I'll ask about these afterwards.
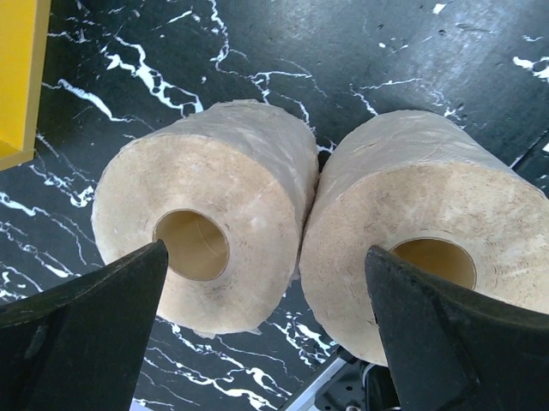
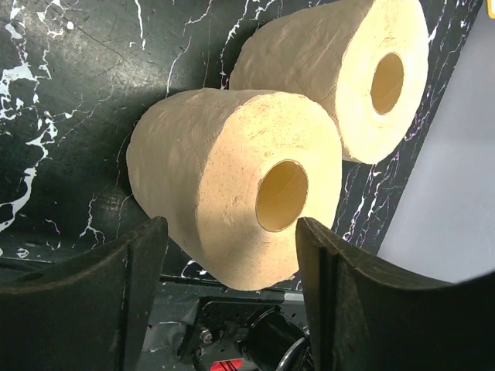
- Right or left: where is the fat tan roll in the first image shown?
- Right.
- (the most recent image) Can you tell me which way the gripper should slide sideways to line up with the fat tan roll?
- Right.
